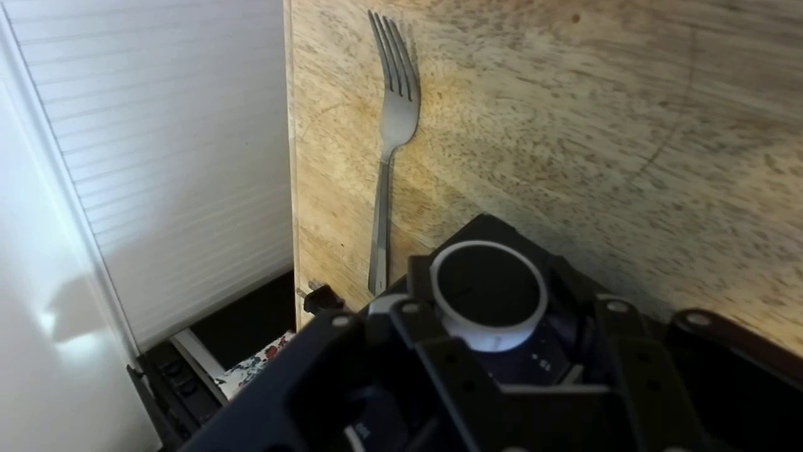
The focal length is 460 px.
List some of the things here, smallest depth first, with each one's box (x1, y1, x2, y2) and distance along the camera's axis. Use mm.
- silver metal fork: [368, 11, 420, 295]; 254 mm
- black plastic part: [137, 356, 200, 434]; 1659 mm
- black plastic part: [139, 342, 221, 430]; 1730 mm

